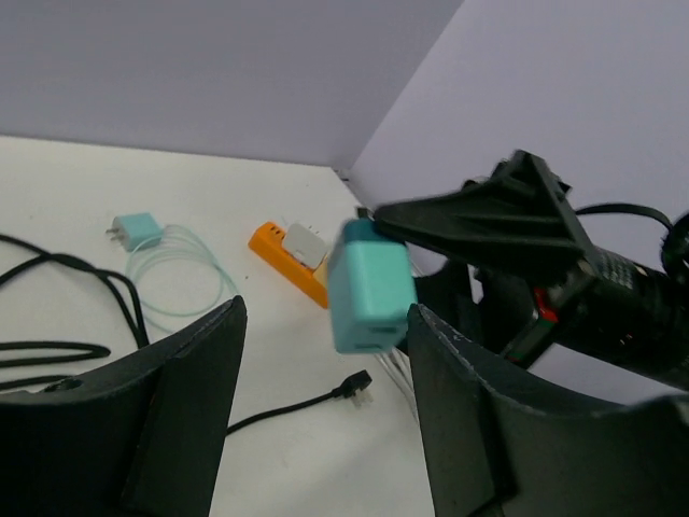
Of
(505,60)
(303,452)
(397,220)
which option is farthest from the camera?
(505,60)

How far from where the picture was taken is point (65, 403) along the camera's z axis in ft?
0.198

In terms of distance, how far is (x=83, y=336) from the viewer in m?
0.416

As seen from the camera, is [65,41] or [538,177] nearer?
[538,177]

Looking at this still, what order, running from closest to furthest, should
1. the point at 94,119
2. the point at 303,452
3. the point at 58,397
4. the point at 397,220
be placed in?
the point at 58,397
the point at 397,220
the point at 303,452
the point at 94,119

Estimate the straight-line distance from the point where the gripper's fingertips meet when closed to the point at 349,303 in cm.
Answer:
1.2

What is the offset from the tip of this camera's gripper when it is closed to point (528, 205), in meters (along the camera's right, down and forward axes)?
(0.095, -0.045, 0.054)

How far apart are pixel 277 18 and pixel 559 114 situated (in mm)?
488

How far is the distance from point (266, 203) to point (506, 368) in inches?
26.77

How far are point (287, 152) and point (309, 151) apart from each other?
5.8 cm

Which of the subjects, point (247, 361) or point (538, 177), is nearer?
point (538, 177)

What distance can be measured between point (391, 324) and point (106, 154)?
600mm

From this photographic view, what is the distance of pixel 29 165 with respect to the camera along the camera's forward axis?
1.698 feet

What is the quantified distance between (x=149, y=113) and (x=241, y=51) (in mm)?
165

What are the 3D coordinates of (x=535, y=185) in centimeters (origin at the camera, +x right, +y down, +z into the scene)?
(9.5, -3.7, 20.7)

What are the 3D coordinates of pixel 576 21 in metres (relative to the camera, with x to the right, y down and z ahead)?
(0.381, -0.392, 0.680)

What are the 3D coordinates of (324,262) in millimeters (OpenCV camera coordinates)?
(-26, 1, 604)

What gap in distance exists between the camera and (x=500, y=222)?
0.177 meters

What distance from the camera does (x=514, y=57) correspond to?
75.1 centimetres

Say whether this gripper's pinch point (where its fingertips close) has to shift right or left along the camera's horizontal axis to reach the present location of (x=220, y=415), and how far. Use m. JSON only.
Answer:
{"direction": "left", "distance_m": 0.029}

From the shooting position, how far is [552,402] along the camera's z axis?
68mm

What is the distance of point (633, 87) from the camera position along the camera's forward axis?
0.639 metres

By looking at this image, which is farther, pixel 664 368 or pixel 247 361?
pixel 247 361

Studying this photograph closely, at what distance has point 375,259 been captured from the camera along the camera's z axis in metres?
0.160

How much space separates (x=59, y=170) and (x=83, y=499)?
59.6 centimetres

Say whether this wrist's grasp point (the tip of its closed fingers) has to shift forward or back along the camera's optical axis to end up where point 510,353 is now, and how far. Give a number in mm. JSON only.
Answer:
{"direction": "forward", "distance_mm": 43}

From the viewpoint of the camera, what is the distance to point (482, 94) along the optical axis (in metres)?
0.797
